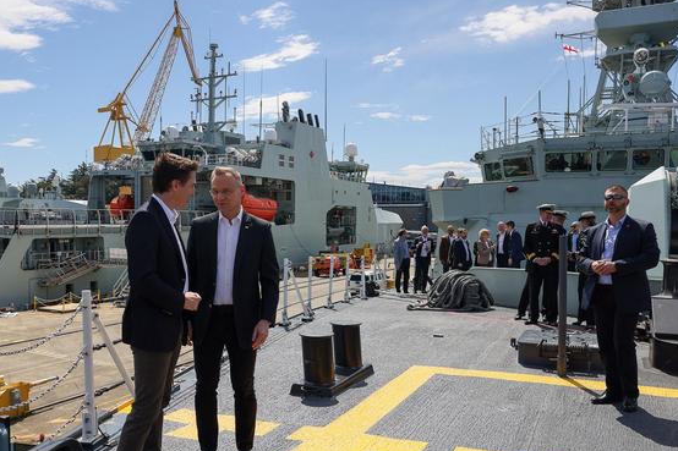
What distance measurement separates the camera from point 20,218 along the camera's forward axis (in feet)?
71.9

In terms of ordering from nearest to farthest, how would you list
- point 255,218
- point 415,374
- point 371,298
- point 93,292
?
point 255,218, point 415,374, point 371,298, point 93,292

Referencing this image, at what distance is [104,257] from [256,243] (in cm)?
2204

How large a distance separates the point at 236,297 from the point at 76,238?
22536 millimetres

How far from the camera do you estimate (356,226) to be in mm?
38164

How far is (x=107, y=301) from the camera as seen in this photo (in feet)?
67.0

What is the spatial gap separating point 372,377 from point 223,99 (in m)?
31.2

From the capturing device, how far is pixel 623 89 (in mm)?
18037

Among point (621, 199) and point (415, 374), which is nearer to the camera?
point (621, 199)

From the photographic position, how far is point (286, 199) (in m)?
32.0

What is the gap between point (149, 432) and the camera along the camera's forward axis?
2.70m

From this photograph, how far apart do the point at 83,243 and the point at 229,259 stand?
74.6 ft

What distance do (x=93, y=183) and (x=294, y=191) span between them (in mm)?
11186

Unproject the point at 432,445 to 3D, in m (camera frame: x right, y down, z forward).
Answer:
(0.58, 1.37, 3.54)

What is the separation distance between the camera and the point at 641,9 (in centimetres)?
1831

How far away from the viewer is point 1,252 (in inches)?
820

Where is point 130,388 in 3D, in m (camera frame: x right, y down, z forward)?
(-1.35, 1.06, 3.65)

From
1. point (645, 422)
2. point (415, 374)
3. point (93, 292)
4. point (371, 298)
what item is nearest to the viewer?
point (645, 422)

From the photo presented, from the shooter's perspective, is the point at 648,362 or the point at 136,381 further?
the point at 648,362

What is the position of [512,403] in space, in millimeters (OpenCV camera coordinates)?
(1309, 1352, 4328)

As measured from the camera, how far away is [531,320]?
25.4 ft

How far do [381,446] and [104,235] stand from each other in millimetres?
22204

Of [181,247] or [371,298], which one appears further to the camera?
[371,298]
